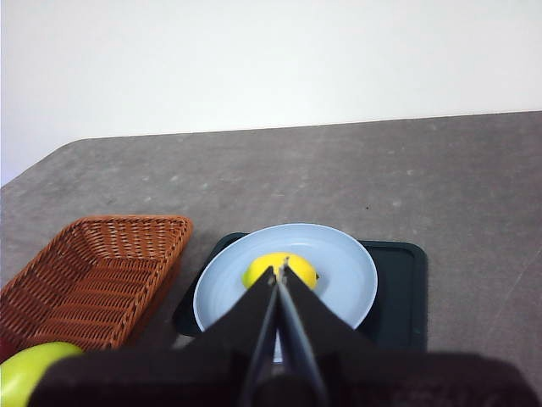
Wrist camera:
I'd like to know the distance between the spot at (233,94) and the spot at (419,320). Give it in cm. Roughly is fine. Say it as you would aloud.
sixty centimetres

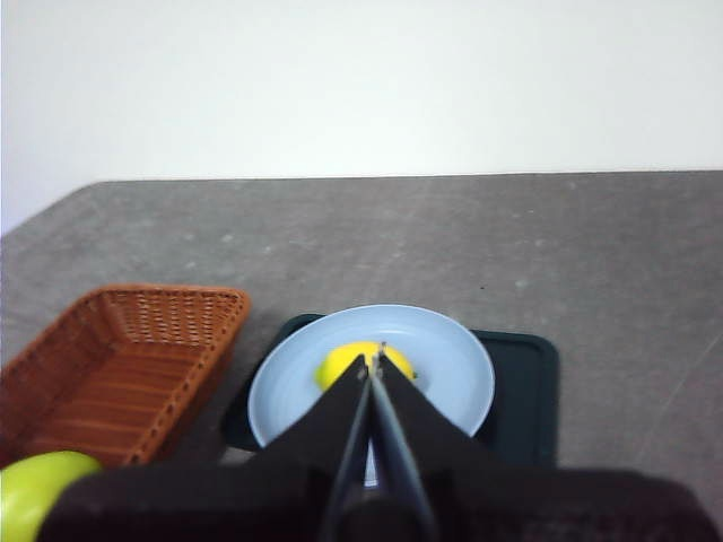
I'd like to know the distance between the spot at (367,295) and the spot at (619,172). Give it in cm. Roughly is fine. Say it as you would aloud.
forty-one centimetres

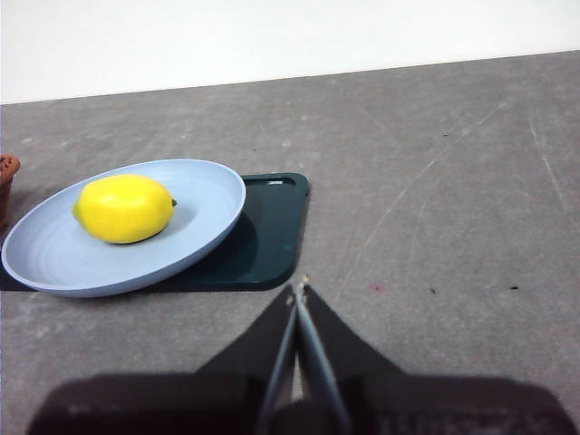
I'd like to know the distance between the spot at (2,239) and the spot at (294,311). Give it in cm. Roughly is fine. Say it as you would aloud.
forty centimetres

